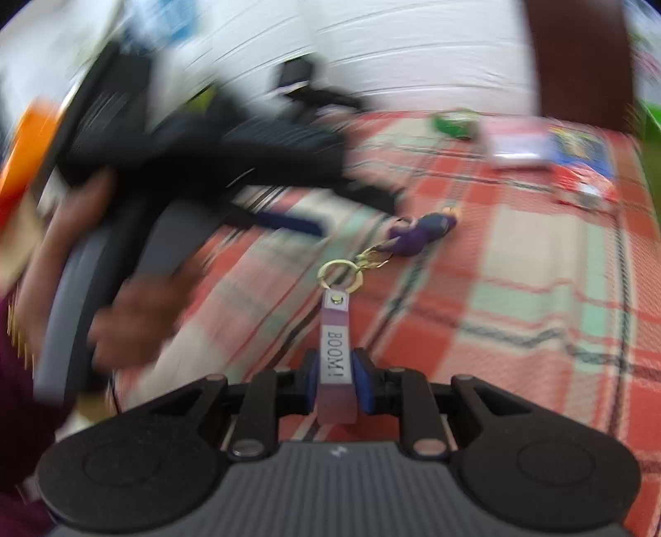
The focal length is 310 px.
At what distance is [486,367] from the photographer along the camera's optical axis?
0.138 metres

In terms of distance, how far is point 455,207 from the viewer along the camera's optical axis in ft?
0.777

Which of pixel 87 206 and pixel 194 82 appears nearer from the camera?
pixel 87 206

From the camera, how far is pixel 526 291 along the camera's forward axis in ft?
0.521

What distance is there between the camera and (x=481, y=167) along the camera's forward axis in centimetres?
26.9

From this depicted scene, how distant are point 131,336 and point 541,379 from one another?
0.689 feet

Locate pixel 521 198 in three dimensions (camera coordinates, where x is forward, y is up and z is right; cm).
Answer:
(21.9, 7.2, 15.3)

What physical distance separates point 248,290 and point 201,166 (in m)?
0.137

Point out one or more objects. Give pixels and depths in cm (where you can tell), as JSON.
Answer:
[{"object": "small purple charm", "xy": [417, 238], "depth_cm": 20.4}, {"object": "gold ring", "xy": [340, 274]}]

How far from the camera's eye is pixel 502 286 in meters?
0.169

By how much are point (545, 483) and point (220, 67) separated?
949 millimetres

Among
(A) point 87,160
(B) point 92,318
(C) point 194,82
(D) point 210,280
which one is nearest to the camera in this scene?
(A) point 87,160

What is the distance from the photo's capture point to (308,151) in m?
0.118

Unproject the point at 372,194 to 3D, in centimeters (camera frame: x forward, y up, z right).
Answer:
(15.8, 4.7, 1.8)

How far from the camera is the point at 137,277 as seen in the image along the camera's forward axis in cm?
13.8

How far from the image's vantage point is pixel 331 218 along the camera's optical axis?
0.278m

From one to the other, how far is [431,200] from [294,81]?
0.354m

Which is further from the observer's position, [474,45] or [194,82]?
[194,82]
